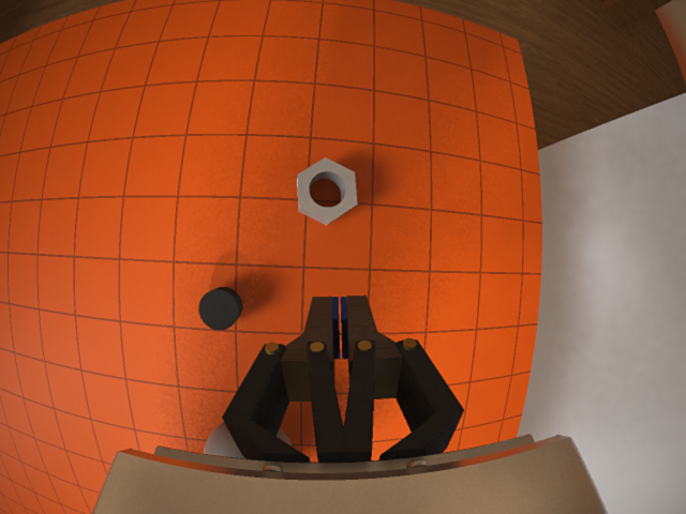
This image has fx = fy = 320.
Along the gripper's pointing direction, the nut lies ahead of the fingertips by 10.5 centimetres.
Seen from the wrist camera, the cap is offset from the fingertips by 7.8 centimetres to the left.
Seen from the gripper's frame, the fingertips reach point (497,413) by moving 15.1 centimetres to the right, 16.4 centimetres down and 4.1 centimetres forward.
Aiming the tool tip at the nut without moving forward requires 0.1 centimetres to the left and 3.8 centimetres up.
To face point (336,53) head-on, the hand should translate 0.0 centimetres to the left and 13.3 centimetres up.
